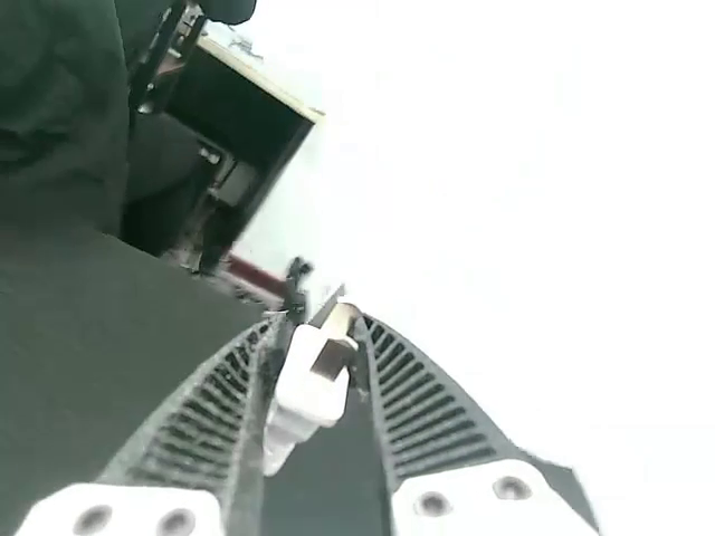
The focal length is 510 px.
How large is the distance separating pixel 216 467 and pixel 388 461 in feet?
0.094

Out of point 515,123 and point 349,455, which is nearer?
point 349,455

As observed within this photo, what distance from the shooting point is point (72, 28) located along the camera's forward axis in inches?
14.92

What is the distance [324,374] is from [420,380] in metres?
0.025

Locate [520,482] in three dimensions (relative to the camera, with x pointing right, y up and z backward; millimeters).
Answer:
(26, -34, -78)

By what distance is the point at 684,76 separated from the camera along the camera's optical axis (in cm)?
117.3

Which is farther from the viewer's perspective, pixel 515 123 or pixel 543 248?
pixel 515 123

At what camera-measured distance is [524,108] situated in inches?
55.45

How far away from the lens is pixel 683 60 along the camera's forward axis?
118.3 cm

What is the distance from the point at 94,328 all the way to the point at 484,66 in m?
1.410

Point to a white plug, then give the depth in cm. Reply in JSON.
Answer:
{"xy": [312, 380], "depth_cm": 11.7}

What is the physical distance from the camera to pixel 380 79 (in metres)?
1.625

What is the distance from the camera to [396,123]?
1.613 meters

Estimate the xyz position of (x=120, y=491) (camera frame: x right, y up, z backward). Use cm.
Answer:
(-3.4, -3.4, -7.4)

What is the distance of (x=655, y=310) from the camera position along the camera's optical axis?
104.5 cm

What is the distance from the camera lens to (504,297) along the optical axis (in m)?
1.318

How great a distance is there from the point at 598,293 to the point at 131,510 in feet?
4.024

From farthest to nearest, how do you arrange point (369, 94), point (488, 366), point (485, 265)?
point (369, 94)
point (485, 265)
point (488, 366)
